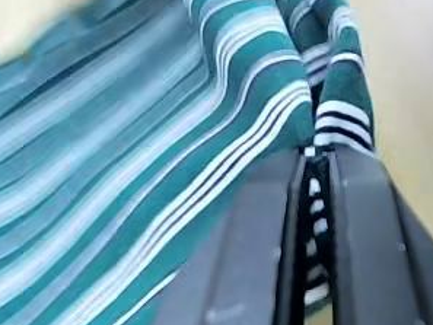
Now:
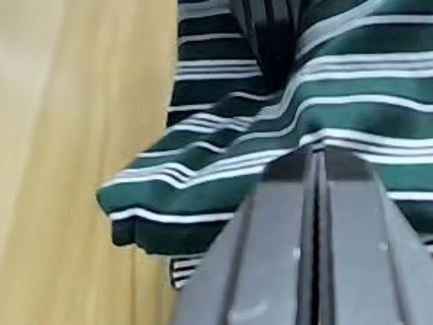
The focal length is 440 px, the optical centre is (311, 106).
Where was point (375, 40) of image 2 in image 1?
moved
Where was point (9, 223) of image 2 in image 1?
out of view
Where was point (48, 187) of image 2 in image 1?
out of view
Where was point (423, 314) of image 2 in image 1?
on the gripper
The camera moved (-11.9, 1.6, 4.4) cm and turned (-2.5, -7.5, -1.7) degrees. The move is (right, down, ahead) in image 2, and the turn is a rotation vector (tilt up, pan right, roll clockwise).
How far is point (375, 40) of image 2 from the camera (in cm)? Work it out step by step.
In image 1: it moved, so can't triangulate
Depth by eye ≈ 17.1 cm
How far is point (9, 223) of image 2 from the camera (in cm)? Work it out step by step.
In image 1: out of view, so can't triangulate
Depth by eye ≈ 24.5 cm
